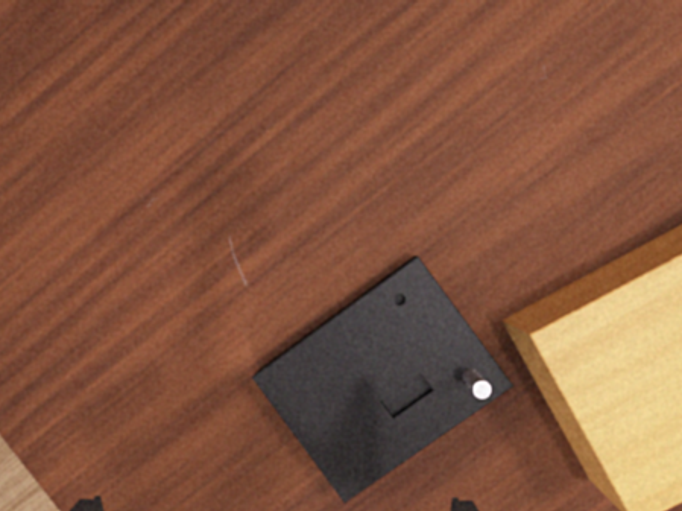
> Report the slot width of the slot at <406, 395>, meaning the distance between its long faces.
0.009 meters
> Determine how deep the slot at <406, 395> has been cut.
0.005 meters
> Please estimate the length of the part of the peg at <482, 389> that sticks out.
0.021 meters
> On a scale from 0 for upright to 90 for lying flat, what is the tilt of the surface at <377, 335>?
90 degrees
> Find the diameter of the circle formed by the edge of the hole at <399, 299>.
0.005 meters
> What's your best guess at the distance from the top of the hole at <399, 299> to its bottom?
0.006 meters
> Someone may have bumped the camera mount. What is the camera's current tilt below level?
88 degrees
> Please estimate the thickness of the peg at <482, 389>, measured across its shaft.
0.006 meters
